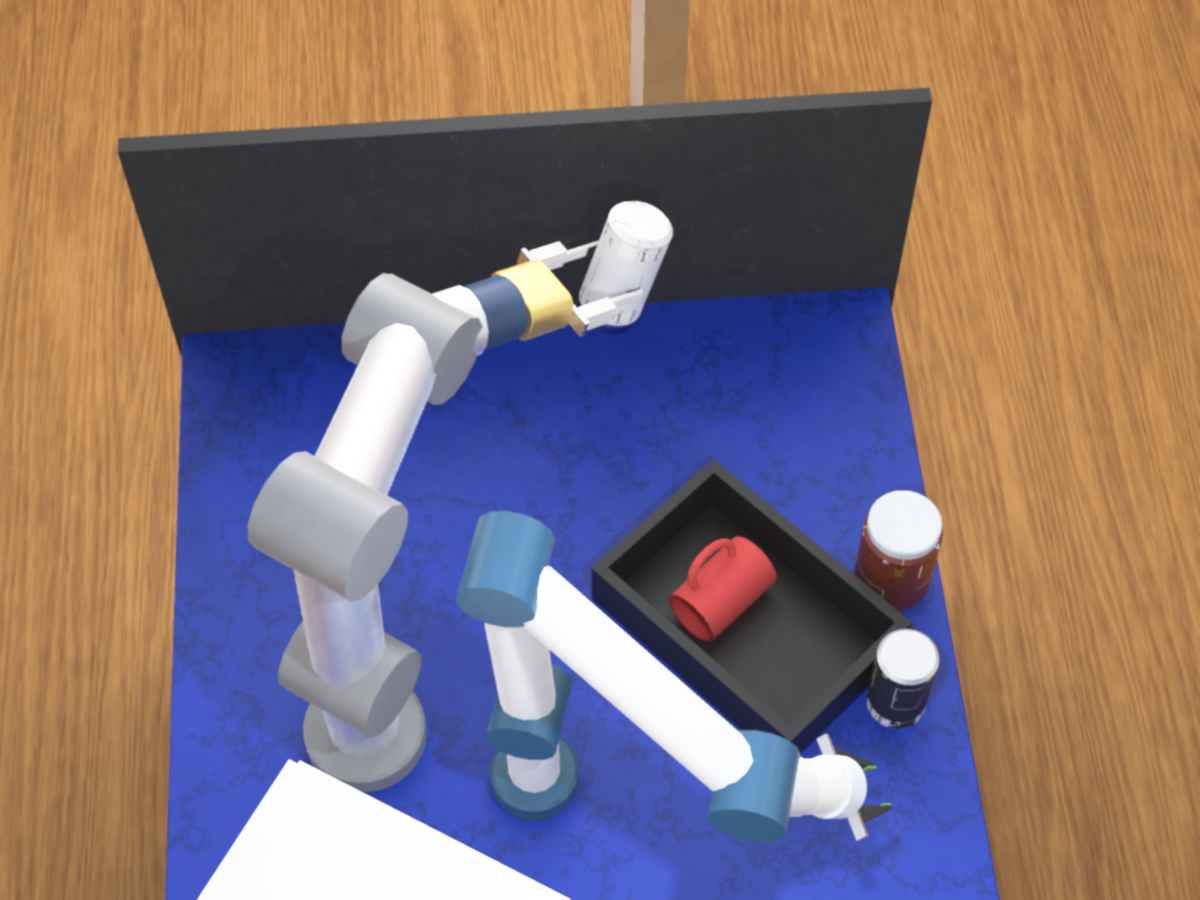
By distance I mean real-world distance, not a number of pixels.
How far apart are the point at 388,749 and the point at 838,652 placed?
518mm

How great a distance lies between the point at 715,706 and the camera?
236.1 centimetres

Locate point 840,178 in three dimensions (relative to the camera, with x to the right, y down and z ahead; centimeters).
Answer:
(28.0, -31.6, 246.8)

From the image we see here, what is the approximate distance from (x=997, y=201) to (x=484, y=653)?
1601 mm

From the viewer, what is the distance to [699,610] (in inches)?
92.46

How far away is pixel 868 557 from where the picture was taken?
235.5 centimetres

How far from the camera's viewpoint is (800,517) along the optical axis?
2.49 meters

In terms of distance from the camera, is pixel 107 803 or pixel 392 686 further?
pixel 107 803

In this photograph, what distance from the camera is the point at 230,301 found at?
258.1 cm

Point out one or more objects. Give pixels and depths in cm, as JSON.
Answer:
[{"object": "can", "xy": [902, 678], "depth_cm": 224.7}]

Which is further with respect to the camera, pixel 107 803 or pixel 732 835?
pixel 107 803

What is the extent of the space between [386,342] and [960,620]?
1.35 metres

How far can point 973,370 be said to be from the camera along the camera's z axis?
3.44m

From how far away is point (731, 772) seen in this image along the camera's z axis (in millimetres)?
1926

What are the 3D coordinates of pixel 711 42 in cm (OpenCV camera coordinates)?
(20.0, -73.3, 380.6)

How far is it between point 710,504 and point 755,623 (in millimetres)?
163

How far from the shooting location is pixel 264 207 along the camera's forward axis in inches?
95.70

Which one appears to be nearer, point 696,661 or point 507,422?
point 696,661
